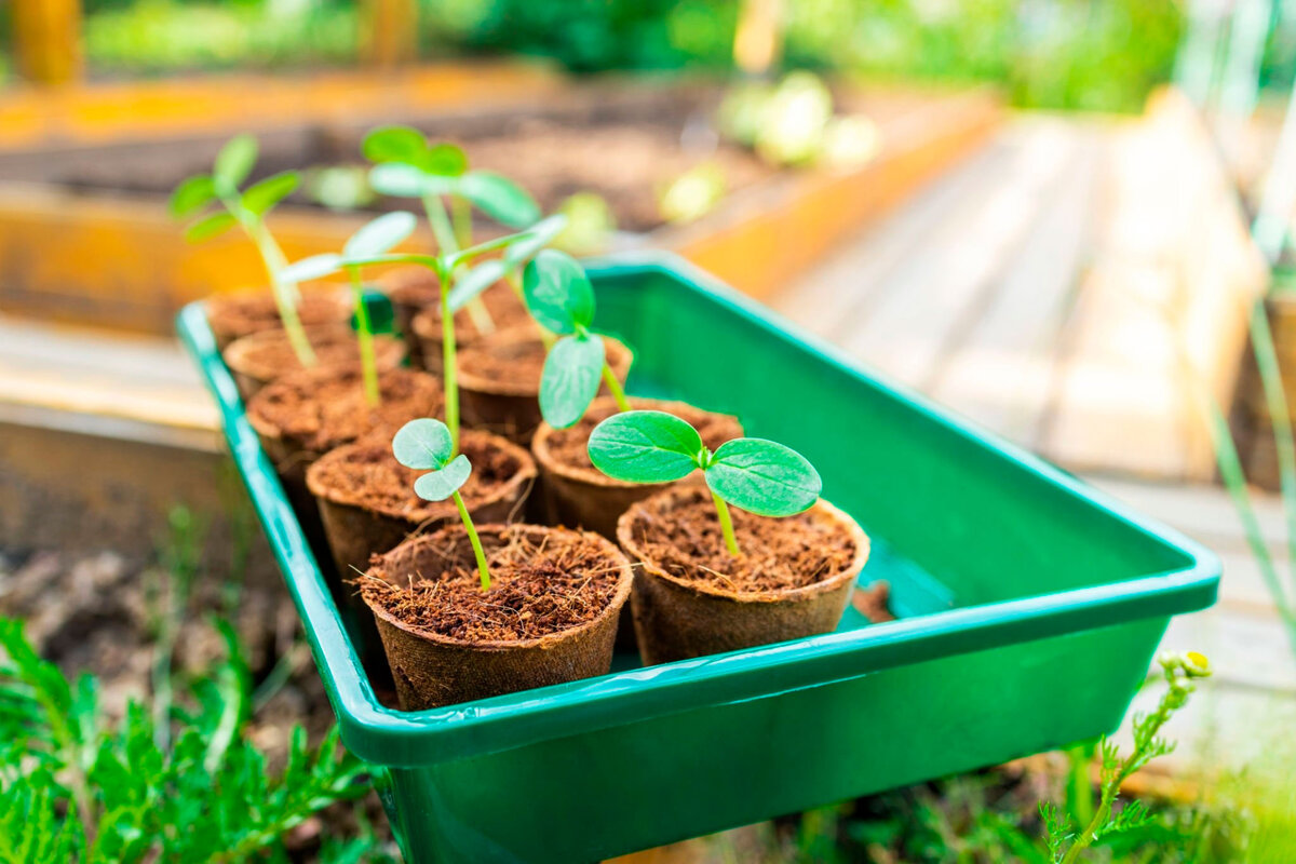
Q: What's the grasp width for the plant stem located at 448,367, in cm? Tell me briefly.
A: Somewhere near 0.3 centimetres.
Q: What's the grasp width for the green leaf in foreground located at 764,476, in cm? Tell me briefly.
A: Somewhere near 1.7 centimetres.
Q: What's the grasp width for the round green leaf located at 646,447, in cm? Tell me briefly.
A: Somewhere near 1.7 centimetres.
Q: What's the grasp width for the seedling located at 446,274, in cm? Tell me briefly.
A: Somewhere near 6.9 centimetres.
